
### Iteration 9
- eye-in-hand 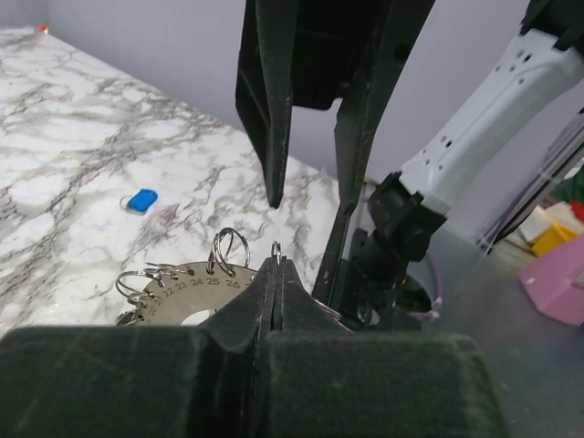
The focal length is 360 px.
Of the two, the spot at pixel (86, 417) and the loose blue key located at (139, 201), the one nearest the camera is the spot at pixel (86, 417).
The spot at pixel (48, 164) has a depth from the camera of forty-three centimetres.

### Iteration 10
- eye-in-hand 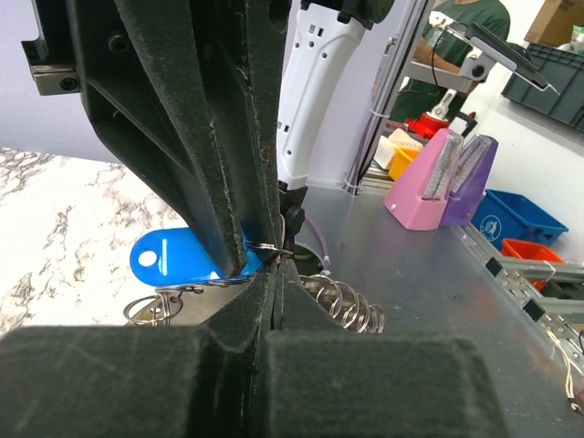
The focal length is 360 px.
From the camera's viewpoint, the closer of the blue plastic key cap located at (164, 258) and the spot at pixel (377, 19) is the blue plastic key cap located at (164, 258).
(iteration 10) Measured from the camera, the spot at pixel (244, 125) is twelve centimetres away.
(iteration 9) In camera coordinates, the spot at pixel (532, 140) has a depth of sixty-four centimetres.
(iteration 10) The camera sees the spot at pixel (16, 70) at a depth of fifty-eight centimetres.
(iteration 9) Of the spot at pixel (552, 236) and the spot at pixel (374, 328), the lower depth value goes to the spot at pixel (374, 328).
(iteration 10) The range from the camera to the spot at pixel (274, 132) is twelve centimetres.
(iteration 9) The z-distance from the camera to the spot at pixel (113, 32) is seventy-three centimetres.
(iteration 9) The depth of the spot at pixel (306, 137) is seventy-five centimetres.
